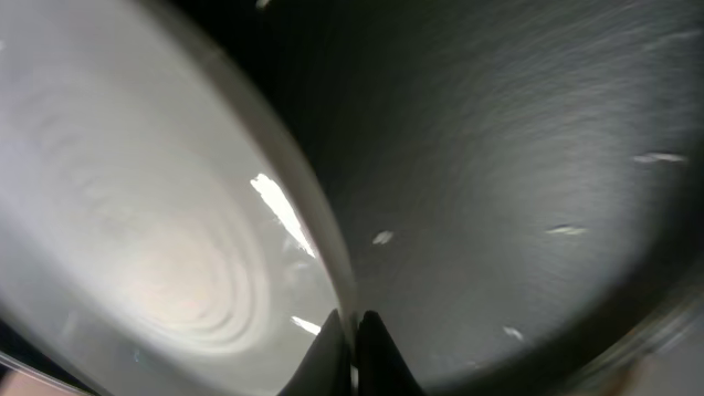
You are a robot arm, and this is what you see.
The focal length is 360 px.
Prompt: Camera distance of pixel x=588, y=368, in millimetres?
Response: 178

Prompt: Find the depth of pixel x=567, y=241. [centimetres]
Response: 13.8

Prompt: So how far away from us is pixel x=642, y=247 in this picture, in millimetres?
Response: 135

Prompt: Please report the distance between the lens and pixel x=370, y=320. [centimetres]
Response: 8.4

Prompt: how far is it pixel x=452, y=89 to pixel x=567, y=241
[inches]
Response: 3.0

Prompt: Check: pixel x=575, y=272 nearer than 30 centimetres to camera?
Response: Yes.

